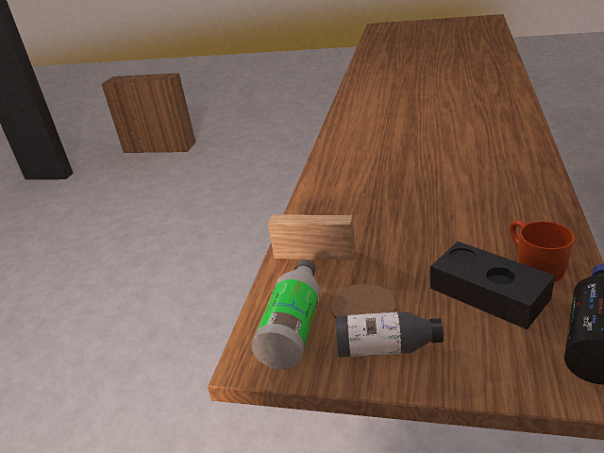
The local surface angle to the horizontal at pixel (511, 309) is 90 deg.
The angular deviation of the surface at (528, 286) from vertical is 90 deg.
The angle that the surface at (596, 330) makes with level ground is 12 deg.
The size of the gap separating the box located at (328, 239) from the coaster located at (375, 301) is 6.4 cm.
